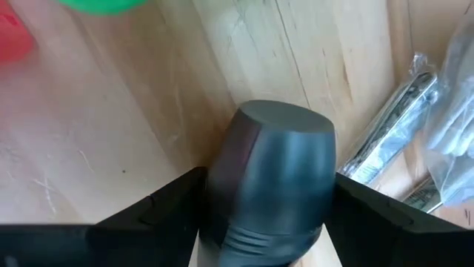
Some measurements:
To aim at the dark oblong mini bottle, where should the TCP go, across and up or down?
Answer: Right 0.0 in and up 0.7 in
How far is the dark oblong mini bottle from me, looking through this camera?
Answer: 2.9 in
